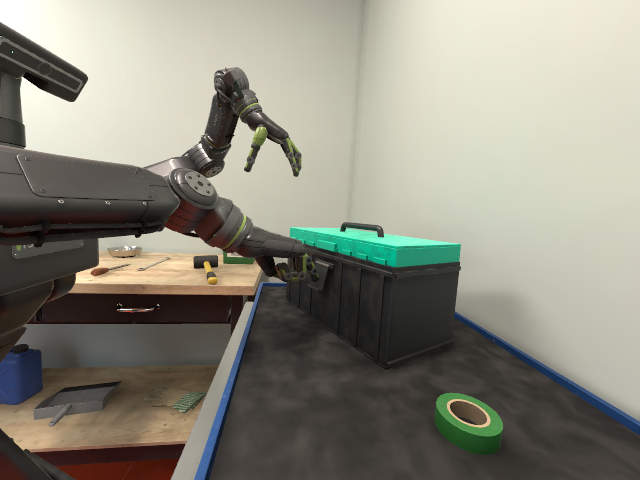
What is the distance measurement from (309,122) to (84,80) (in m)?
1.157

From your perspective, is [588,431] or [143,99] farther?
[143,99]

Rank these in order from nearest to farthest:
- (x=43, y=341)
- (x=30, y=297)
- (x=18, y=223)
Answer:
(x=18, y=223), (x=30, y=297), (x=43, y=341)

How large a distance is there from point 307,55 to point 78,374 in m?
2.149

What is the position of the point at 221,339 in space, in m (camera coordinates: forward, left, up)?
(1.658, 0.600, -0.606)

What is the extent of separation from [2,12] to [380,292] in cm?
224.9

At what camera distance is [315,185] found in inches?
64.09

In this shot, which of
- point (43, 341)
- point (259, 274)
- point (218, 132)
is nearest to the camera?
point (218, 132)

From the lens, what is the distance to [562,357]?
388mm

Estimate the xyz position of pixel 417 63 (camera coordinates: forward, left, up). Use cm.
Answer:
(86.8, -31.1, 56.2)

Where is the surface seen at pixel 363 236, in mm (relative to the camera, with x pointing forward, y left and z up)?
(504, -80, 6)

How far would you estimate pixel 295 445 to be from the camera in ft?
0.848

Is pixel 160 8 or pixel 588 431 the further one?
pixel 160 8

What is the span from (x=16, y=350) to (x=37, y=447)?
46.2 cm

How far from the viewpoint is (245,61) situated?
150.5cm

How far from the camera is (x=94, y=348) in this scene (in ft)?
5.154

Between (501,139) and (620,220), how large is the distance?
0.251 metres

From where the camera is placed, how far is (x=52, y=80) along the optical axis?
1.690ft

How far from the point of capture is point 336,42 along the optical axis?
155.4cm

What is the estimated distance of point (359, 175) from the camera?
59.24 inches

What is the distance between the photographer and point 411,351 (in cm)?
41.8

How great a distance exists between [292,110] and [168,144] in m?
0.714
